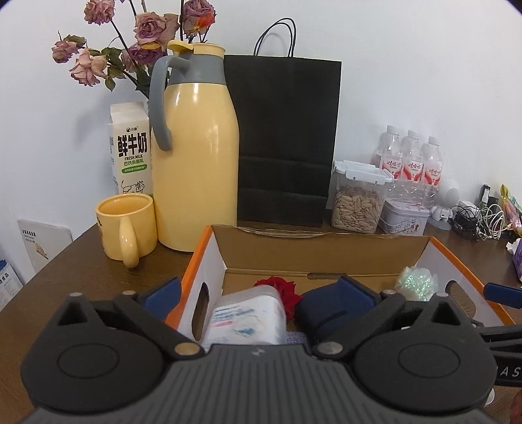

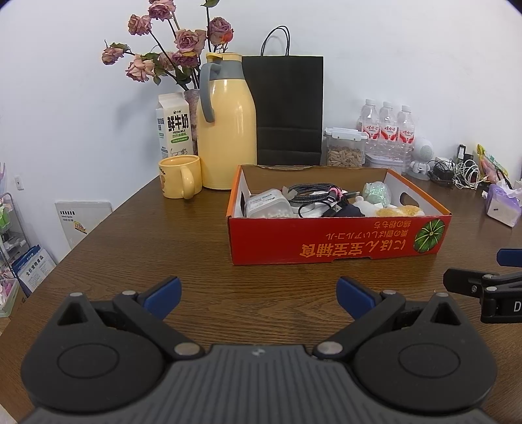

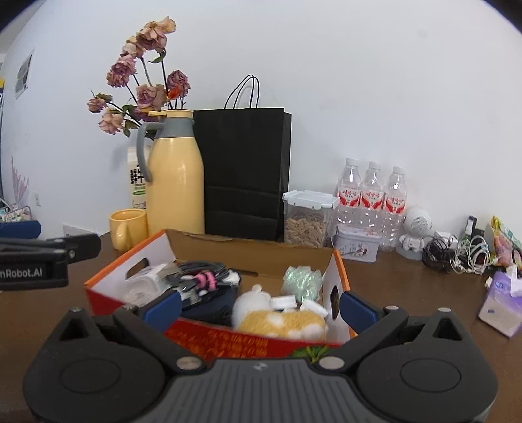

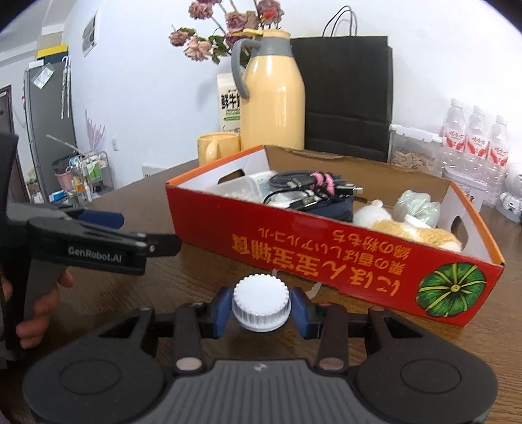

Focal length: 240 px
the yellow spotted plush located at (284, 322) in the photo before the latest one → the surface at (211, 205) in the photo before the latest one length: 43.9cm
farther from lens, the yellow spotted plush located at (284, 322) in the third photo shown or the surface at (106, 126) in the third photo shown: the surface at (106, 126) in the third photo shown
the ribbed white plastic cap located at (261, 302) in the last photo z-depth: 13.5cm
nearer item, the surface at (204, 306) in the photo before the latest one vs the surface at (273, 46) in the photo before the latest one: the surface at (204, 306) in the photo before the latest one
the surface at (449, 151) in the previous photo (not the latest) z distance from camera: 49.3cm
